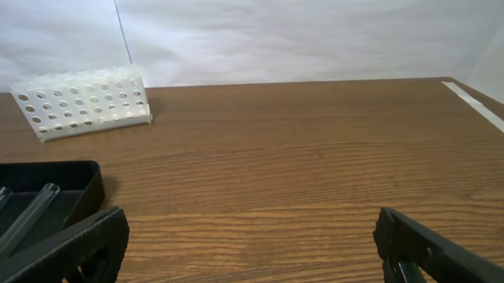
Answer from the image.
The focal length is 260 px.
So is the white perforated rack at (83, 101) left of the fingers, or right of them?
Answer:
Going by the photo, left.
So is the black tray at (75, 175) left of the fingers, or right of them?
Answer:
Going by the photo, left.
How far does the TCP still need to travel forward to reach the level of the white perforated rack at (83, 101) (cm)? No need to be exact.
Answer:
The white perforated rack at (83, 101) is 29 cm ahead.
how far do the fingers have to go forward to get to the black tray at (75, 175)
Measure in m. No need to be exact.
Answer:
Estimated 0.16 m.
